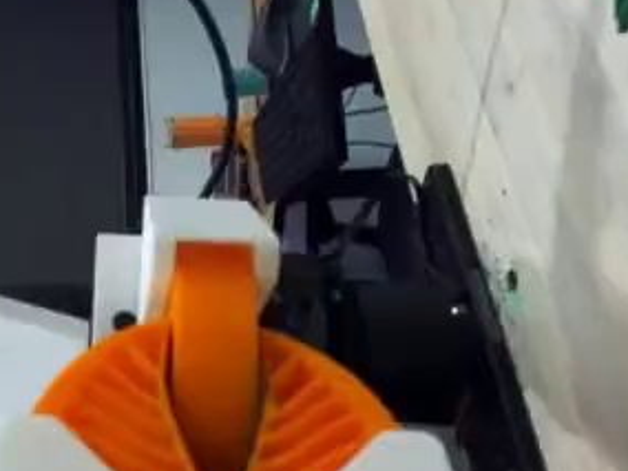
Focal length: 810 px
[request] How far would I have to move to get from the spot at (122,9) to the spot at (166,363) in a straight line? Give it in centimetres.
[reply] ~240.0 cm
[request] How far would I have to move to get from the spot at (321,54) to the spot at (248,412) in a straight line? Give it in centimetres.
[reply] ~71.2 cm
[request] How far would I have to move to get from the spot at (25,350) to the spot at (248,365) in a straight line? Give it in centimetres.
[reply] ~16.2 cm
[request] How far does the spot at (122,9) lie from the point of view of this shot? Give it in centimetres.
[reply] ~238.1 cm
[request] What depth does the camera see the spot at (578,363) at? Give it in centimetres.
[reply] ~35.2 cm
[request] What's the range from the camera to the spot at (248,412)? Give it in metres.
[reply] ~0.143 m
